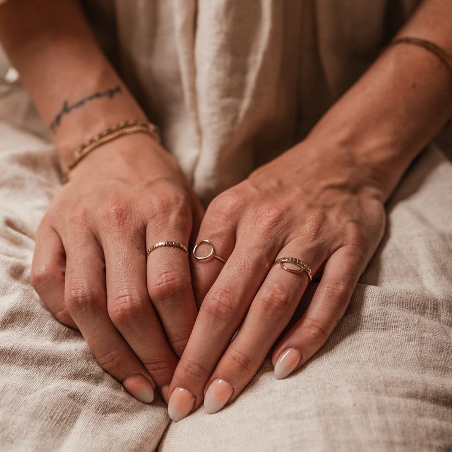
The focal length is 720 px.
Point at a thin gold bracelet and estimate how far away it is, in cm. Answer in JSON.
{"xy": [110, 137], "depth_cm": 41.7}
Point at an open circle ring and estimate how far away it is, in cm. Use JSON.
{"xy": [296, 264], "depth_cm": 33.9}
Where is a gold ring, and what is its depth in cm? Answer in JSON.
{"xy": [166, 244], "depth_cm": 34.5}
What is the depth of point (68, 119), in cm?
43.3
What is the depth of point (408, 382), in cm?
31.1
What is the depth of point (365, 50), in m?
0.457
